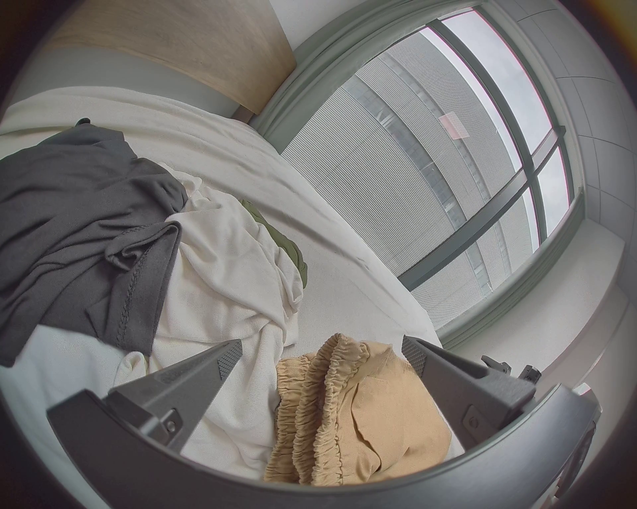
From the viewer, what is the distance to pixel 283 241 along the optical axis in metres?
0.24

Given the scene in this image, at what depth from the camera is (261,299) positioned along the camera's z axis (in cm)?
13.0

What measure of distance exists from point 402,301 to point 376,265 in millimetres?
227

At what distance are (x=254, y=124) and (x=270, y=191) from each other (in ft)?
2.54

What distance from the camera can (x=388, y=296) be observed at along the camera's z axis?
24.57 inches

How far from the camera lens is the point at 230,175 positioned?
1.002ft

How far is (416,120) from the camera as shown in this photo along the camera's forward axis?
83.4 cm

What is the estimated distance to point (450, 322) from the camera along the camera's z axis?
1.37m

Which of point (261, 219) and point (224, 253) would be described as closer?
point (224, 253)

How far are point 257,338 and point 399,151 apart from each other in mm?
1238

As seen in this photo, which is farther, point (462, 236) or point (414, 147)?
point (462, 236)

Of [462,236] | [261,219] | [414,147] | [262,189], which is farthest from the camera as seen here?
[462,236]

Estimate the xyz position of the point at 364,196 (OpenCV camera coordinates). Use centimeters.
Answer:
(30.4, -39.3, 108.7)

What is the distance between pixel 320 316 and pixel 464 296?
1.82 m

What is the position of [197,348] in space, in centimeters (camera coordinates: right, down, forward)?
(-7.6, 5.9, 8.5)

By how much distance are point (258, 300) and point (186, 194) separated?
13.2cm

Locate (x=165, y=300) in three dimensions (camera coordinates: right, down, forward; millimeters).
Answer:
(-94, 28, 81)

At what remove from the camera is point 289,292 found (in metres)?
0.18

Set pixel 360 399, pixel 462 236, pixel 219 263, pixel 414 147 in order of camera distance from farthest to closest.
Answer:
1. pixel 462 236
2. pixel 414 147
3. pixel 360 399
4. pixel 219 263

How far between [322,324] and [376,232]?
42.24 inches

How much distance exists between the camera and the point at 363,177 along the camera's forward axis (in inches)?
40.80

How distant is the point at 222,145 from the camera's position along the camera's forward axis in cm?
36.6

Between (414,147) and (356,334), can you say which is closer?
(356,334)
